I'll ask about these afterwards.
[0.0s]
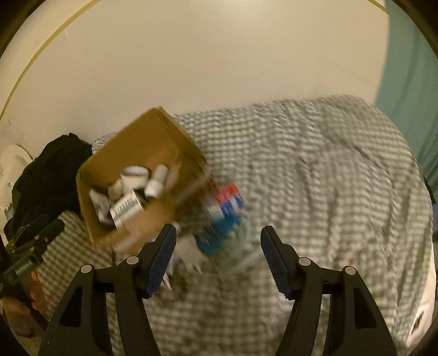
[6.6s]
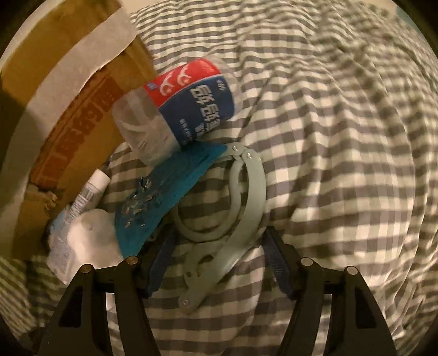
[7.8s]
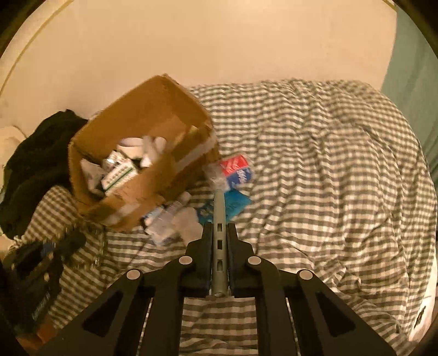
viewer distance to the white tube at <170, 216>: 11.7 inches.
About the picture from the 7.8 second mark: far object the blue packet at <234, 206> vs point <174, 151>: The blue packet at <234, 206>.
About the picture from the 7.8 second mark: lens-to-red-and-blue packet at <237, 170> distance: 12.2 inches.
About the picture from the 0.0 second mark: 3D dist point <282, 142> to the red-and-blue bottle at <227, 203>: 8.7 inches.
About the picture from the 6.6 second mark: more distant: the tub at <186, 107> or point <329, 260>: The tub at <186, 107>.
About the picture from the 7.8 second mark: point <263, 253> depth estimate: 9.7 inches.
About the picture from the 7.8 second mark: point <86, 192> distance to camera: 10.3 inches.
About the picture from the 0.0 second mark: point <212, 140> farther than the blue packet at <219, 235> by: 4.4 inches.
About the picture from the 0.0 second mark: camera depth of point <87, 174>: 13.0 inches.
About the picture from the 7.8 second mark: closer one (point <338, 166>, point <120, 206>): Point <120, 206>.
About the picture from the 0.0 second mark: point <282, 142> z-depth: 16.1 inches.
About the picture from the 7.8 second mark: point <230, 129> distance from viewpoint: 15.3 inches.
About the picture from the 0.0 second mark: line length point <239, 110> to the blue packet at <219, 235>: 14.2 inches.
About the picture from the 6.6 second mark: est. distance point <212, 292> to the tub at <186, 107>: 4.9 inches.
